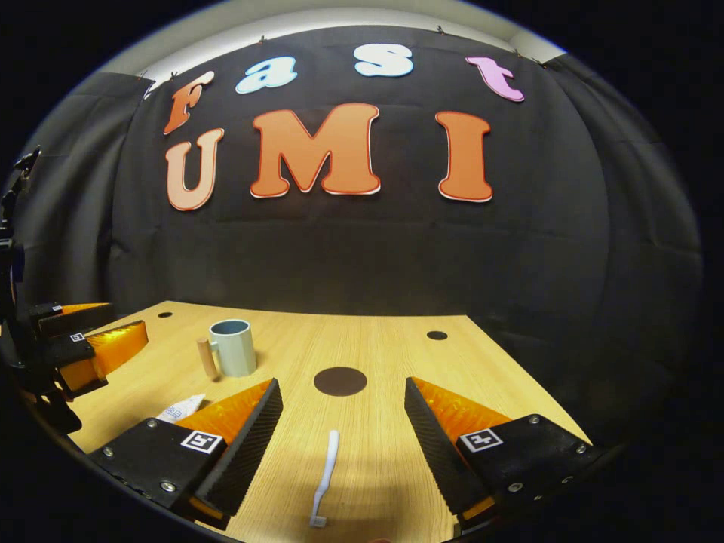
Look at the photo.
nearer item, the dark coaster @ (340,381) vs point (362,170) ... dark coaster @ (340,381)
